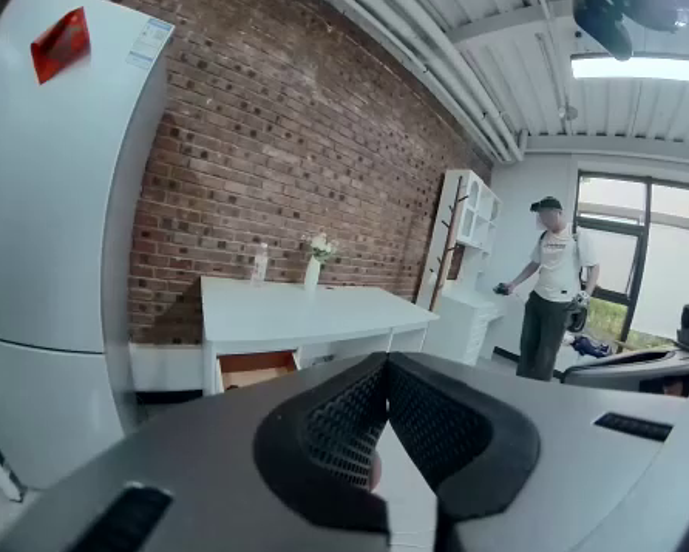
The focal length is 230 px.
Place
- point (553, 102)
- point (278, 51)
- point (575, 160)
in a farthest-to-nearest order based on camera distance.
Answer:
1. point (575, 160)
2. point (553, 102)
3. point (278, 51)

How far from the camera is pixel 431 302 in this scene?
167.5 centimetres

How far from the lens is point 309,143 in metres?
1.200

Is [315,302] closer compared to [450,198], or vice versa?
[315,302]

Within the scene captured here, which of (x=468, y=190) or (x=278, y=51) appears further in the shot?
(x=468, y=190)

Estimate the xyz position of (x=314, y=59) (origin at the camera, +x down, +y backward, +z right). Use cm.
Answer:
(-123.5, -101.6, -22.4)

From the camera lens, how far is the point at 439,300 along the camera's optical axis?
170.9cm

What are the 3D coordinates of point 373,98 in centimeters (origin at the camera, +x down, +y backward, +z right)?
(-121.8, -131.1, 16.3)

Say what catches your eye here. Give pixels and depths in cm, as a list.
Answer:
- desk (300, 310): 105.4 cm

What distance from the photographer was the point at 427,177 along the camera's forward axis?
185.0 centimetres

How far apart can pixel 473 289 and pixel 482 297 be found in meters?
0.216

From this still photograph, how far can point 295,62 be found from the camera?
38.45 inches

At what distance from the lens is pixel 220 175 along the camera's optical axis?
1.012 meters

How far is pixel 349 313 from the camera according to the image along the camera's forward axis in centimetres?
115.8

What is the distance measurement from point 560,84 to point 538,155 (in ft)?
3.567

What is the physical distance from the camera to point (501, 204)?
2.330 meters

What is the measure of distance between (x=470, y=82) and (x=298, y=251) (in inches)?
70.50

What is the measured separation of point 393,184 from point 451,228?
0.559 m
